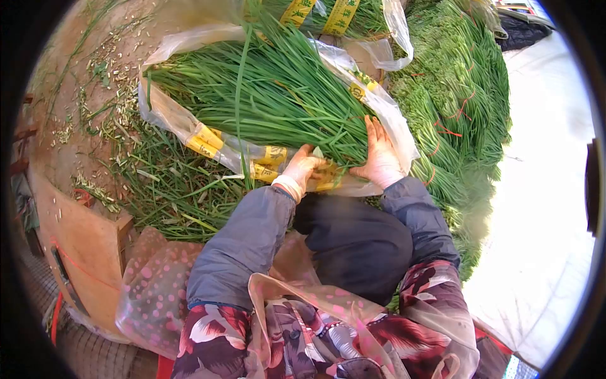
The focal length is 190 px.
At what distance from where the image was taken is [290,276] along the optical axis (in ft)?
1.267

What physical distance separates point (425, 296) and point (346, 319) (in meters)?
0.120

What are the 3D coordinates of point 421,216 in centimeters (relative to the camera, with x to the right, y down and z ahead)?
(20.8, 5.0, 30.1)

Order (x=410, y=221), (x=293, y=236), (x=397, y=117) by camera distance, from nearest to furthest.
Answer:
(x=410, y=221) < (x=397, y=117) < (x=293, y=236)

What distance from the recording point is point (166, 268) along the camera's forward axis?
0.258 metres

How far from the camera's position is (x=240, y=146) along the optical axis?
36.8 centimetres

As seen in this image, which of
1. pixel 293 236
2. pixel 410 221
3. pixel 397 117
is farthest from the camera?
pixel 293 236

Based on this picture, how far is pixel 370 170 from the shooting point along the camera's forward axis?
1.274ft

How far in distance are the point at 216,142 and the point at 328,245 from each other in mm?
290

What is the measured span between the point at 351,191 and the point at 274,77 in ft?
0.978

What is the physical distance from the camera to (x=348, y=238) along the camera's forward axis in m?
0.293

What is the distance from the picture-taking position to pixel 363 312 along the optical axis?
207 mm

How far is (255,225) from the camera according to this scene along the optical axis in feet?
0.854

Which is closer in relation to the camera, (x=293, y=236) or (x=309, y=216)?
(x=309, y=216)

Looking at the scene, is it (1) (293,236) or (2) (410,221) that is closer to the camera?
(2) (410,221)

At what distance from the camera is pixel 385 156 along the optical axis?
0.371 meters

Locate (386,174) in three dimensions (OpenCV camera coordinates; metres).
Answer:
(0.165, -0.028, 0.367)

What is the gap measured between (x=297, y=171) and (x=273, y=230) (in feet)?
0.385

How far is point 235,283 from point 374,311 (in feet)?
0.621

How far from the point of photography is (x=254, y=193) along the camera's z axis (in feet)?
0.985

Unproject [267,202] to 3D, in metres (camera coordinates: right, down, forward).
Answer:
(-0.056, 0.020, 0.285)

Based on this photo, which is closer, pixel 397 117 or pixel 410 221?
pixel 410 221

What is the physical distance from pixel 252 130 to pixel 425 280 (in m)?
0.436
